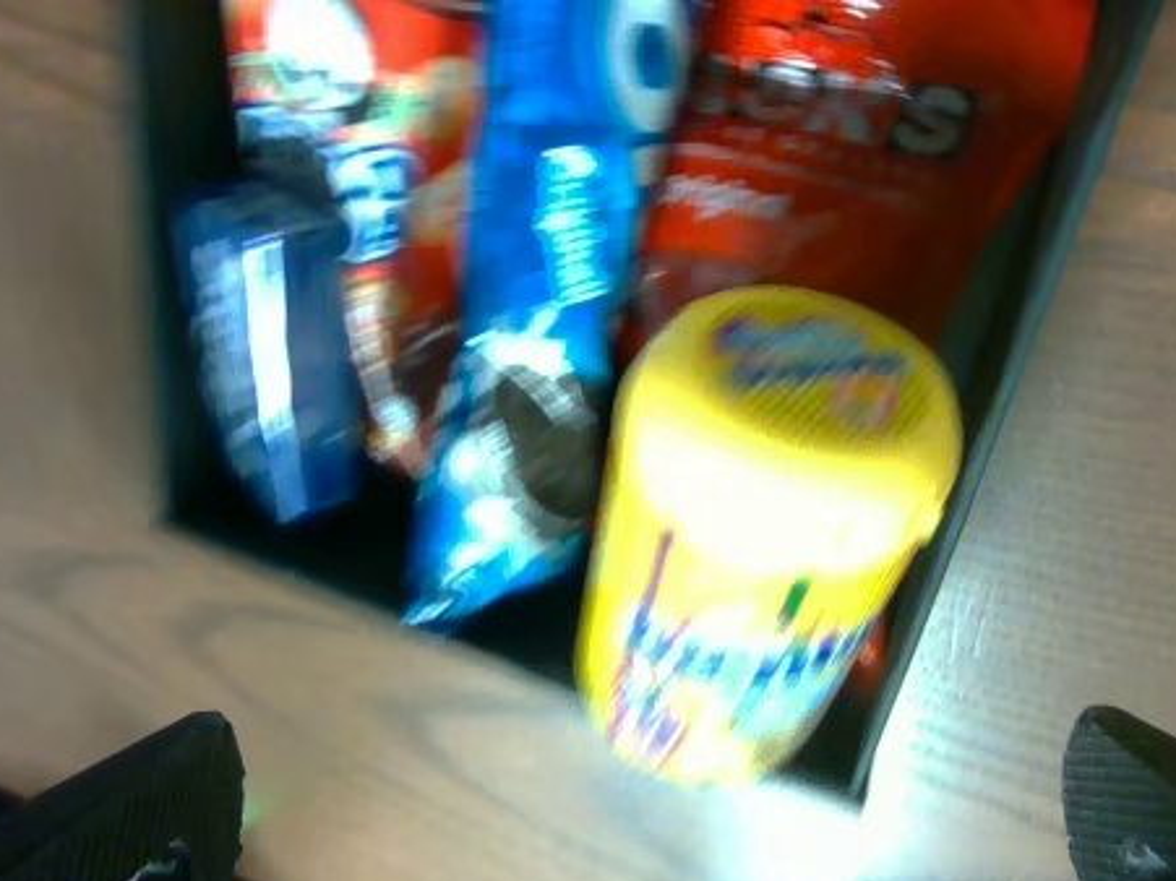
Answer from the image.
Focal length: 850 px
Operator: If the photo is flipped horizontally, on which side of the blue cookie packet @ (259, 246) would the yellow lid appear: right or left?
Robot: left
Operator: If a banner gradually covered the image from the top down, which of the blue cookie packet @ (259, 246) or the yellow lid would be hidden first?
Robot: the blue cookie packet
Operator: To help a person at the camera spot the blue cookie packet @ (259, 246), should I tell them it's right or left of the yellow lid?
Robot: left
